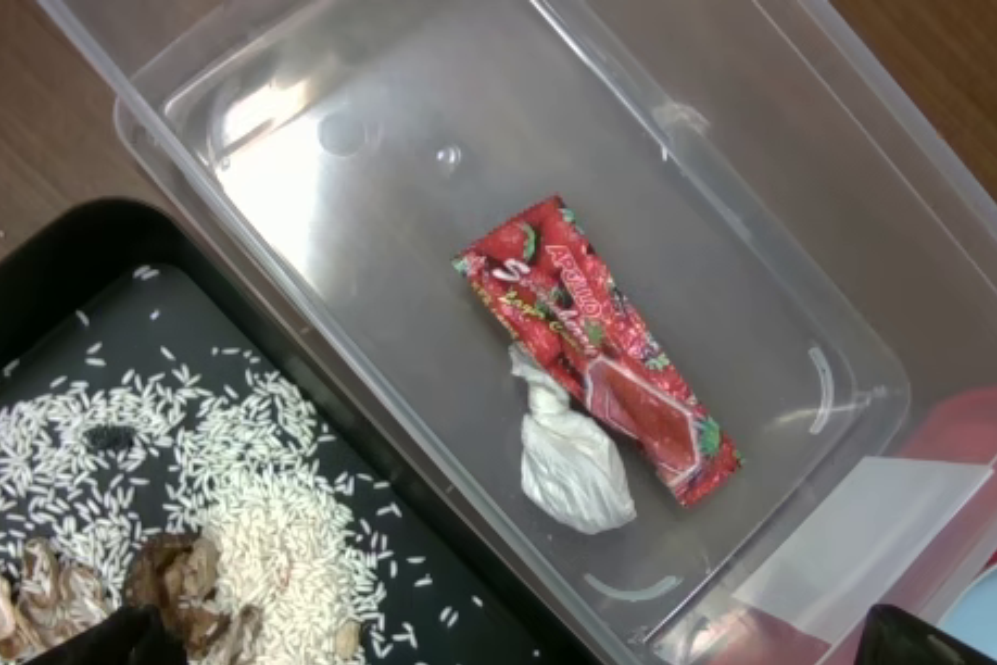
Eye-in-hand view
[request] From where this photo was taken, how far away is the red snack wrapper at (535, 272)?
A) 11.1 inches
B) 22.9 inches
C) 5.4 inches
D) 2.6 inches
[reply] A) 11.1 inches
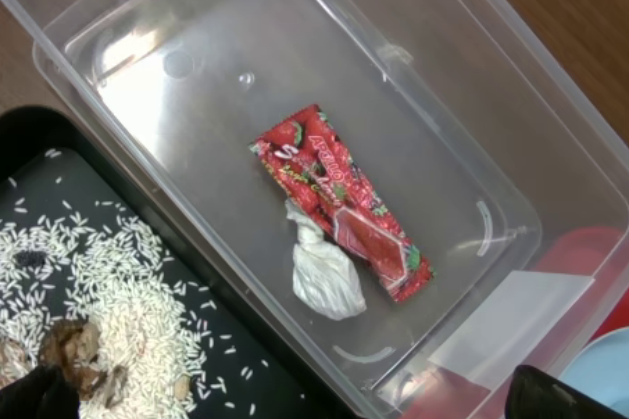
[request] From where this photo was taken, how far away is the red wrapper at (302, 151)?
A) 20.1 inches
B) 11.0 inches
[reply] B) 11.0 inches
